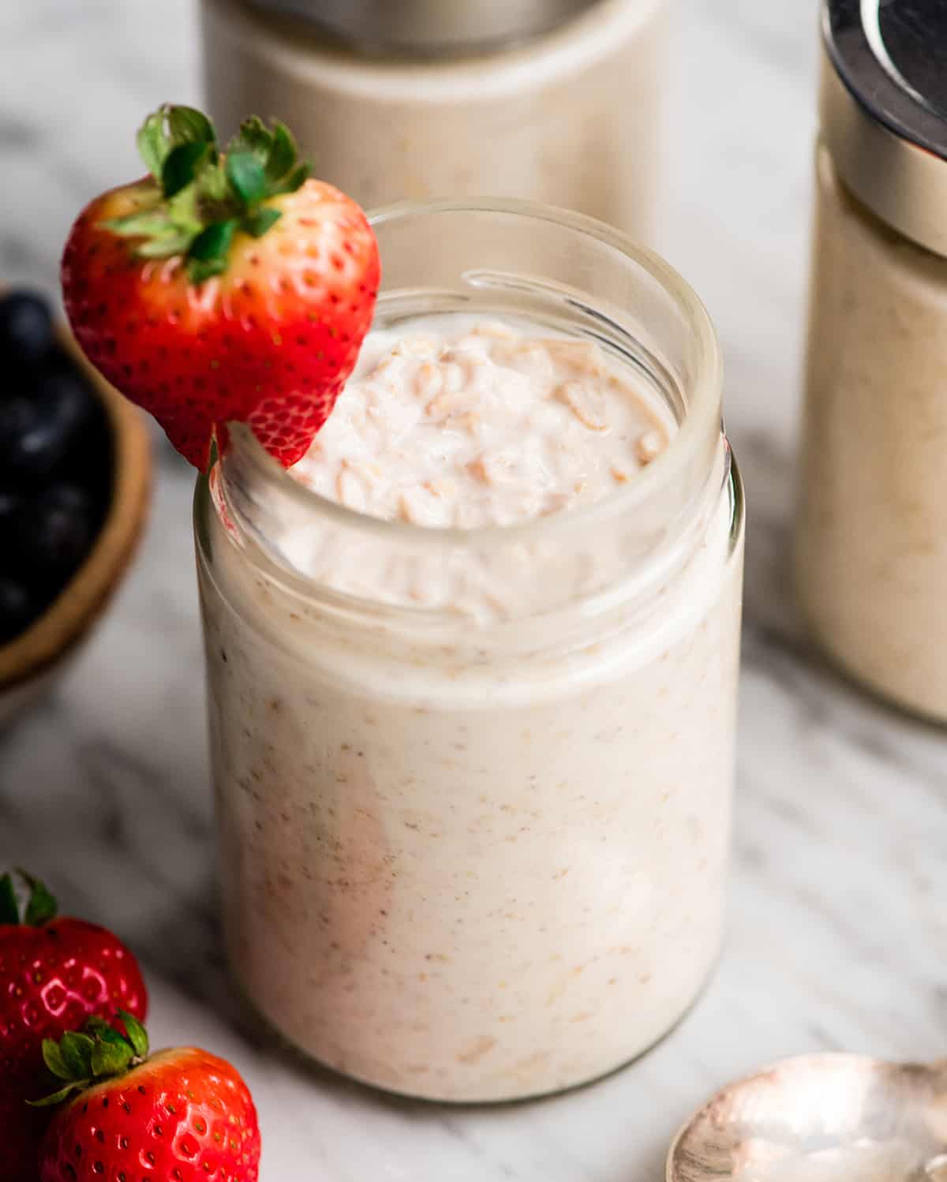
[request] Where along the depth axis is the blueberry located at (54,534), counting from the camera in centimeters?
[reply] 50
[request] Taking depth into account, what's the distance between the red strawberry located at (225,287) and the clear glass jar located at (486,735) in centimeters?
[reply] 7
[request] Checking: how far is the red strawberry located at (225,287) from my camera right now in centimeters?
[reply] 36
[request] Tell me how far into the scene the strawberry calyx located at (206,188) sits, measured from the camera. Answer in centimeters.
[reply] 36
[request] In this picture, how far from the camera is the clear glass jar located at (486,735) in centimeters?
[reply] 39
